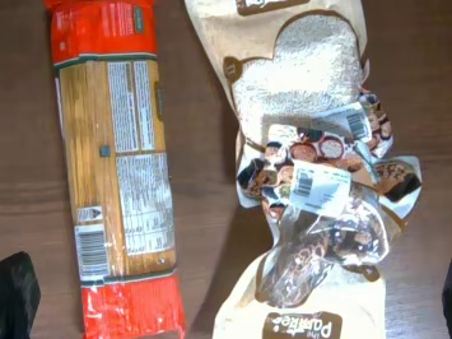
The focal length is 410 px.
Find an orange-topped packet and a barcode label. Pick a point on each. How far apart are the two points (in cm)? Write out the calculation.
Orange-topped packet: pixel (102, 28), depth ≈ 34.0 cm
Barcode label: pixel (91, 247), depth ≈ 33.0 cm
Offset in the image plane ≈ 17.8 cm
Depth offset = 34.0 − 33.0 = 1.0 cm
Distance = √(offset in the image plane² + depth offset²) = √(17.8² + 1.0²) = 17.8 cm
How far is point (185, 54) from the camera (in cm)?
38.2
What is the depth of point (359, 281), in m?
0.360
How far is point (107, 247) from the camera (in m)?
0.329
